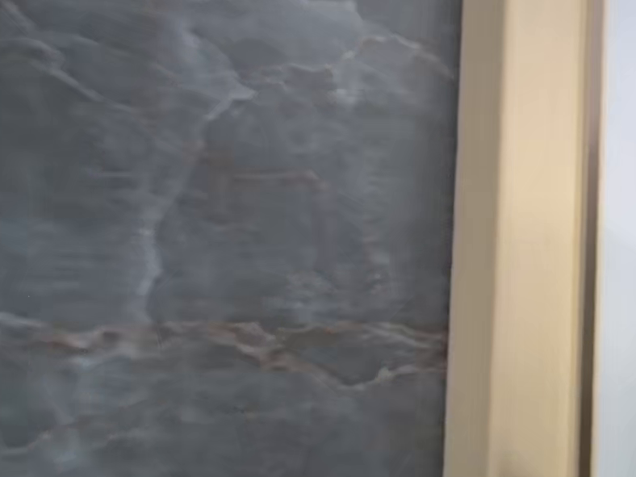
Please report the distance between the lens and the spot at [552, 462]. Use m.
0.082 m

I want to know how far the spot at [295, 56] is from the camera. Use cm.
10.5 cm

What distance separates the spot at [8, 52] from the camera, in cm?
10.1 cm

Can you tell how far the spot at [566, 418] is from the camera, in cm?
8.4 cm

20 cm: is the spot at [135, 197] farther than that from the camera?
no

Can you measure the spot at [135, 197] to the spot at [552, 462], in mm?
78 mm

